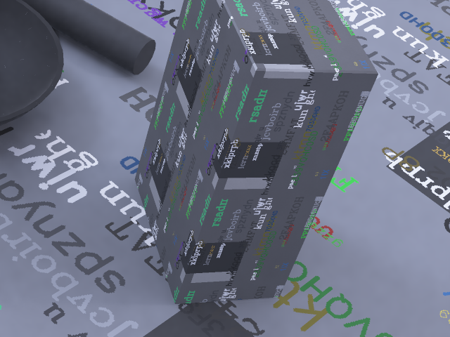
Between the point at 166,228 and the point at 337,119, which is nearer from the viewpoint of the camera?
the point at 337,119

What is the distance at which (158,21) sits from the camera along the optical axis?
2.322ft

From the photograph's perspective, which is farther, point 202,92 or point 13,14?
point 13,14

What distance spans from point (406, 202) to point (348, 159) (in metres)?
0.046

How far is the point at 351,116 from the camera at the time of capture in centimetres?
46.5

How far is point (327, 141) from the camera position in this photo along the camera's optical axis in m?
0.472

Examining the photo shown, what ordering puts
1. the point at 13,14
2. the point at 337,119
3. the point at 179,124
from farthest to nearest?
the point at 13,14
the point at 179,124
the point at 337,119

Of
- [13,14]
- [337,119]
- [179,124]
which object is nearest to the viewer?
[337,119]

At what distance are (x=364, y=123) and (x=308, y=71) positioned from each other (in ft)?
0.822

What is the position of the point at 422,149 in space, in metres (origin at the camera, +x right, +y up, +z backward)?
(0.128, 0.012, -0.677)

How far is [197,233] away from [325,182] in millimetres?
65

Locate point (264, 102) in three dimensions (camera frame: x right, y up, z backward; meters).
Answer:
(0.017, 0.028, -0.443)

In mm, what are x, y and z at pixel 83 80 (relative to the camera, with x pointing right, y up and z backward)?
(-87, 54, -640)

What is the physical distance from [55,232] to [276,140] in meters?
0.144

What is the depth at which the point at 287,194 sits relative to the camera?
19.27 inches

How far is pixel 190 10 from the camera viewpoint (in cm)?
49.8

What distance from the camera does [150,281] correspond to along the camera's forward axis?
0.533 meters

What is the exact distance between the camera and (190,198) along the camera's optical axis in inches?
19.74

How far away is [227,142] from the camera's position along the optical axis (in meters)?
0.458

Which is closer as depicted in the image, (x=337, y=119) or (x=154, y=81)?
(x=337, y=119)

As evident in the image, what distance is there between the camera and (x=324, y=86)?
1.464ft

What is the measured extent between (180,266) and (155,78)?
0.589 feet
